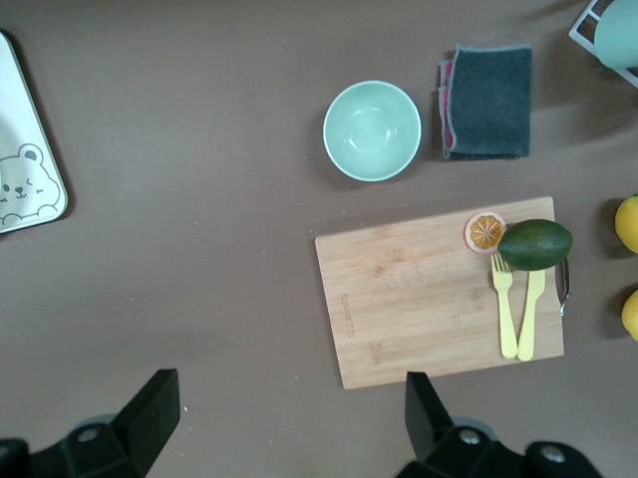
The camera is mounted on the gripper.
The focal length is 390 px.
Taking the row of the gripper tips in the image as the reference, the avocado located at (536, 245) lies above it.
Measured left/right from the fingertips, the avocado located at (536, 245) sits 28 centimetres right.
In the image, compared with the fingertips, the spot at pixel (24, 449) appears lower.
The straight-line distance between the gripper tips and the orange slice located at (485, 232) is 44 centimetres.
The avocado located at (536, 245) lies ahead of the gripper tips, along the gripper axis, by 31 centimetres.
